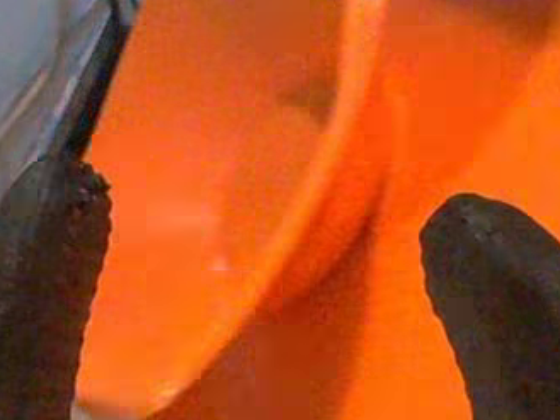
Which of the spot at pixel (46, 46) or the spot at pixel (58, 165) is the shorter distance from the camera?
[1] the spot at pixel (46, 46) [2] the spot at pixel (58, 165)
[2] the spot at pixel (58, 165)
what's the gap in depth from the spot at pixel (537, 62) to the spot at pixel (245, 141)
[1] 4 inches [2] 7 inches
[1] 4 inches
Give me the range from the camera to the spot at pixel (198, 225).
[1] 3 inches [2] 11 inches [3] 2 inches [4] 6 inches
[2] 11 inches
